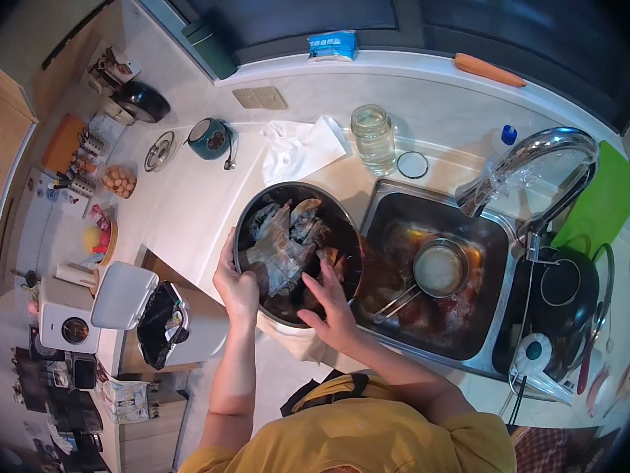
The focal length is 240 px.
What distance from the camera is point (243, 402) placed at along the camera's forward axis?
31.2cm

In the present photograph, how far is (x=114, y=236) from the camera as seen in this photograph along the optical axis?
3.420 feet

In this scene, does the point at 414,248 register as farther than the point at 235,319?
Yes

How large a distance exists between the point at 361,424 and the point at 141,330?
1.167 meters

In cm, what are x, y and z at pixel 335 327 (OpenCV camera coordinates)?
(3.1, 13.9, 35.1)

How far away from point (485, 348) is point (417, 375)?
235 mm

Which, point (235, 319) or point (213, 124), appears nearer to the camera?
point (235, 319)

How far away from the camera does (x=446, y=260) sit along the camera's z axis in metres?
0.729

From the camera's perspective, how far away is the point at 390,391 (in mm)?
341

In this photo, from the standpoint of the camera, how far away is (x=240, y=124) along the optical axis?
834 millimetres

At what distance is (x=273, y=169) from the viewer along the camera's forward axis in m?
0.723

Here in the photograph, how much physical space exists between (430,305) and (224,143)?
0.919 meters

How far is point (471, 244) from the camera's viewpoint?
2.183 feet

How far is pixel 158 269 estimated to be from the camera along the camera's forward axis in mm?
1004

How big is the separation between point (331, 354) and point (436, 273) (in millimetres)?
445

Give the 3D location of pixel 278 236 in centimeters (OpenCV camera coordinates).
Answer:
(-6.2, 0.1, 40.9)

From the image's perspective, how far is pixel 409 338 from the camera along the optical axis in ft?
2.053

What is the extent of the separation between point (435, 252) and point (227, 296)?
2.215 ft

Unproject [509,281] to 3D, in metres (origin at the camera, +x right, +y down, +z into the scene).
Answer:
(0.479, 0.109, 0.443)

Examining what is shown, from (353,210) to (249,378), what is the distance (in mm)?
442
